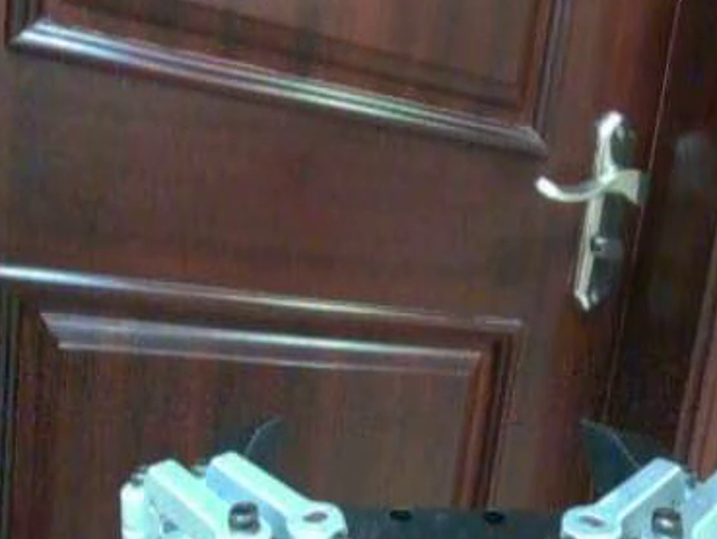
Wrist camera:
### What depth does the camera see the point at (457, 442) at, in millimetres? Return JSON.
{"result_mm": 639}

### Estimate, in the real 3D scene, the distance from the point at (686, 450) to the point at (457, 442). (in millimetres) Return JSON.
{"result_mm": 213}

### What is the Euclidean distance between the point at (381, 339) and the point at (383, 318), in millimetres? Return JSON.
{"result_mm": 16}

